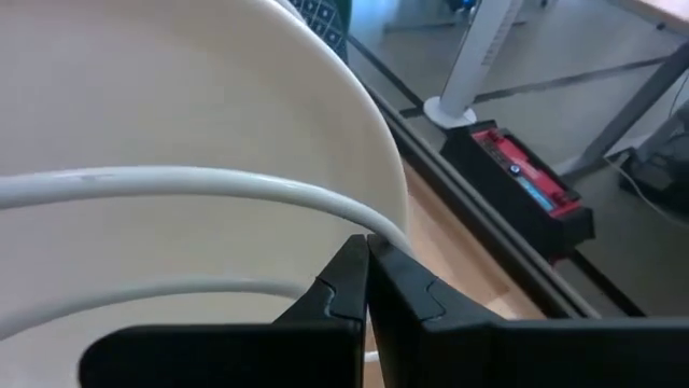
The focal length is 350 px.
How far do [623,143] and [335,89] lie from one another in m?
2.204

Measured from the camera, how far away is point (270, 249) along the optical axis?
0.133 meters

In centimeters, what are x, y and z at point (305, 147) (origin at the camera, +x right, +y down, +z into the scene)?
(-1.3, -1.6, 12.6)

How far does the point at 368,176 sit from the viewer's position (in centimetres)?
12.7

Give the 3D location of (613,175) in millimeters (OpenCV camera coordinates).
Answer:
(1363, -79, 1756)

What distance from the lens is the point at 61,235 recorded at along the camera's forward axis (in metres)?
0.118

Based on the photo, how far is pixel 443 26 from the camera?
8.887 ft

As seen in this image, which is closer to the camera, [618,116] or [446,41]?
[618,116]

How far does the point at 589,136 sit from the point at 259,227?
234.8cm

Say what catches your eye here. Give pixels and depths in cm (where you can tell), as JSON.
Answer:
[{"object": "white plate", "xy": [163, 119], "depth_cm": 11.8}, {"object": "white rack wire", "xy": [194, 185]}]

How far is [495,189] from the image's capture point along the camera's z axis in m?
1.109

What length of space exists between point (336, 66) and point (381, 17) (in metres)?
2.862

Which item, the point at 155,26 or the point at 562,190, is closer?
the point at 155,26

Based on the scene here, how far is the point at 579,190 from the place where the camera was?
1644mm

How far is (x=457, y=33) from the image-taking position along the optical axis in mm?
2652

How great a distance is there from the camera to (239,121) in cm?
12.2

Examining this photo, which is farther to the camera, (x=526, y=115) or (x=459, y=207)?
(x=526, y=115)

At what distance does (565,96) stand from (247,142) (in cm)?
264.7
